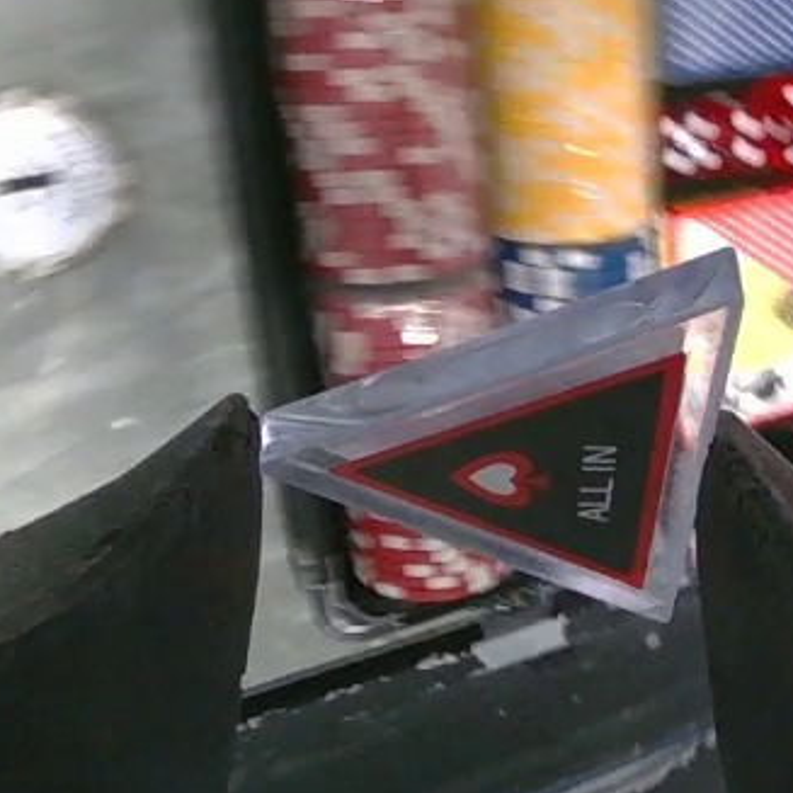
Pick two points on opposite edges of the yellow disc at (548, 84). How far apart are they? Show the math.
True size ≈ 3.6 cm
Opposite edges: (484, 89), (648, 78)
Apparent size = sqrt((648 - 484)^2 + (89 - 78)^2) = 164 px
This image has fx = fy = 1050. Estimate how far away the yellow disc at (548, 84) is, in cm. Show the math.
Distance from the camera = focal length * true size / apparent size = 1050 * 3.6 / 164 = 23.0 cm
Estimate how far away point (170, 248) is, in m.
0.238
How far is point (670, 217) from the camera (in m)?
0.264
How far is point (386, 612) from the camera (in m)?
0.245
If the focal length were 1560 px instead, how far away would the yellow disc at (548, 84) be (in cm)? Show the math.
Distance from the camera = focal length * true size / apparent size = 1560 * 3.6 / 164 = 34.2 cm
